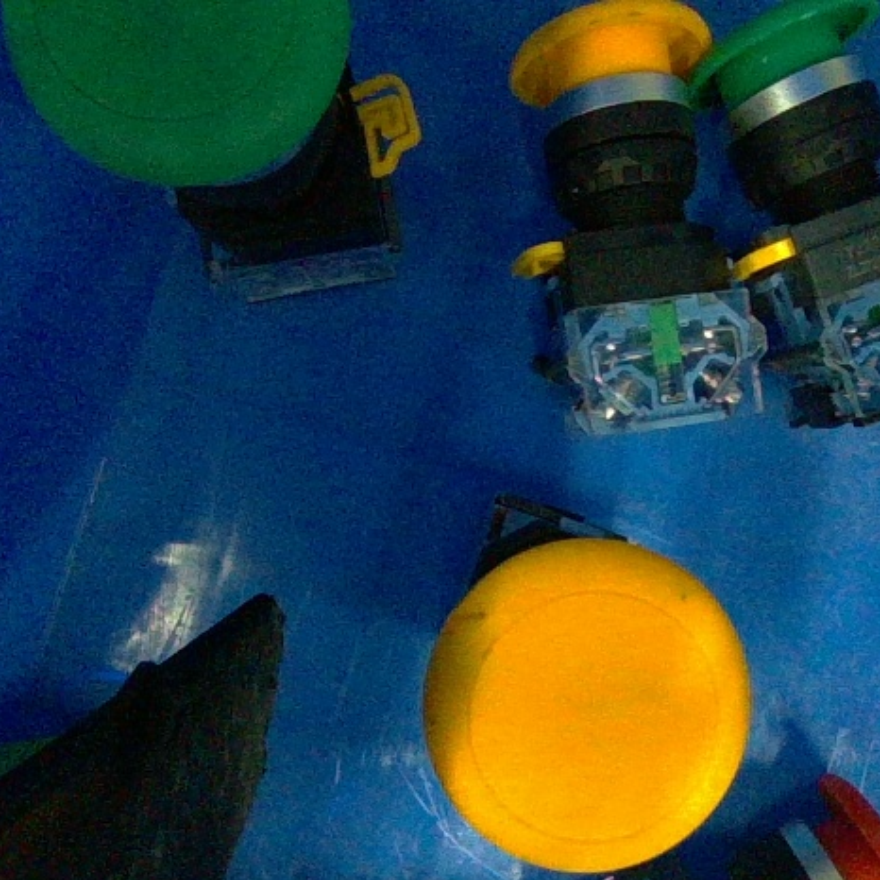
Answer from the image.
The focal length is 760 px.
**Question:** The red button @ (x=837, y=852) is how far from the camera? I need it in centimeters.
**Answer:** 13.9 centimeters.

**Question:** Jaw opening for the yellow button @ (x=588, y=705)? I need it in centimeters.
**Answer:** 3.6 centimeters.

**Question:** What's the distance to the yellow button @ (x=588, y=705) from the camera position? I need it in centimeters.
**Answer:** 8.2 centimeters.

